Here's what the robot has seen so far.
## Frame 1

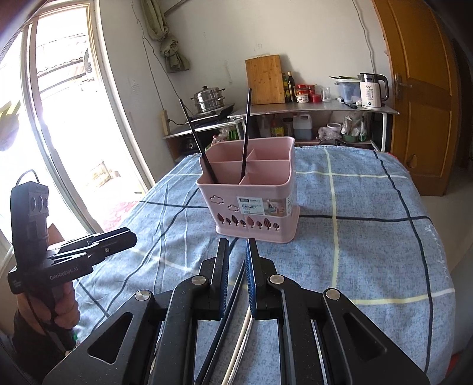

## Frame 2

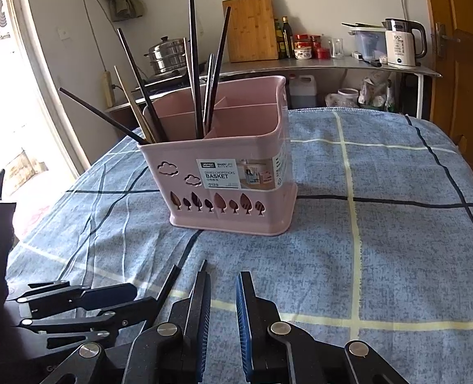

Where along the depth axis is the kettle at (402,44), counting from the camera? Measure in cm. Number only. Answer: 79.6
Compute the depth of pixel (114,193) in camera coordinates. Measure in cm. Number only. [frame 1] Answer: 260.1
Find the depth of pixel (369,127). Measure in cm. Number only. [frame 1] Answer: 113.2
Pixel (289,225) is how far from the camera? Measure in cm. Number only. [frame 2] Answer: 26.5
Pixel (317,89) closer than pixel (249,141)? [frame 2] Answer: No.
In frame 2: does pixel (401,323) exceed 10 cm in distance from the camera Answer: Yes.
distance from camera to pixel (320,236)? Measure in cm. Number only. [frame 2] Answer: 23.7
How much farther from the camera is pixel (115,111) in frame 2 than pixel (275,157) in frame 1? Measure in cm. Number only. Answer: 112.5
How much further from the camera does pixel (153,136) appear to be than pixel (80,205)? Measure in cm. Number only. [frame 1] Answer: 44.1
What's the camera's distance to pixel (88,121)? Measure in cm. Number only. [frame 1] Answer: 238.8
